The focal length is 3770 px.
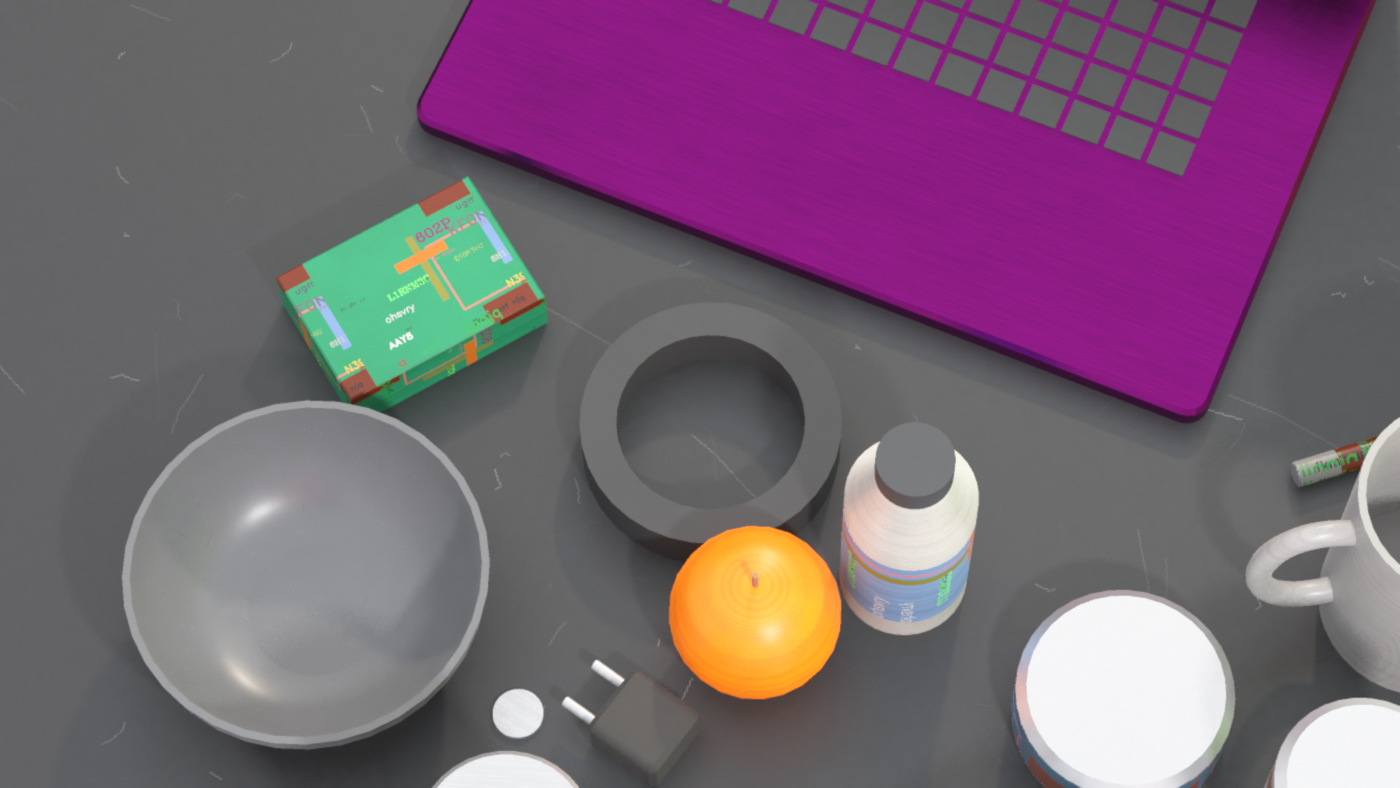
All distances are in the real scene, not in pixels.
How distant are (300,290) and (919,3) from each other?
0.960ft

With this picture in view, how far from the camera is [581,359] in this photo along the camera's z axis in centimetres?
155.4

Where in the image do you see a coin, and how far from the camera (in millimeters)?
[518,713], 1491 millimeters

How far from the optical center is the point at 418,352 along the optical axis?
1527 millimetres

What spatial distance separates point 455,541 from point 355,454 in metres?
0.06

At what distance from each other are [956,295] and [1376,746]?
291mm

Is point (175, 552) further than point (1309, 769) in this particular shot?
Yes

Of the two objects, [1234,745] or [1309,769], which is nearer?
[1309,769]

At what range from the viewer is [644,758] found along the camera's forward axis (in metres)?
1.46

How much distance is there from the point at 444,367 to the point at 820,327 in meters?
0.16

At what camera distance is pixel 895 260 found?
61.31 inches

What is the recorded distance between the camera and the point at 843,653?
150.2 centimetres

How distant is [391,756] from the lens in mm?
1487

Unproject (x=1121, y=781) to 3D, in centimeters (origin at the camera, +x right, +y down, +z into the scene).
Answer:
(16.1, 14.8, 144.3)

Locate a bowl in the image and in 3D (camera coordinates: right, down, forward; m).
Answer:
(306, 574), at (-0.158, 0.072, 1.513)

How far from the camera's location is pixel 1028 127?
1.58 metres

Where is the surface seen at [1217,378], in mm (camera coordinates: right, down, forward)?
(211, -6, 1536)

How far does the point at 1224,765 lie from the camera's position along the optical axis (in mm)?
1482

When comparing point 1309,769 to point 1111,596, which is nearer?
point 1309,769
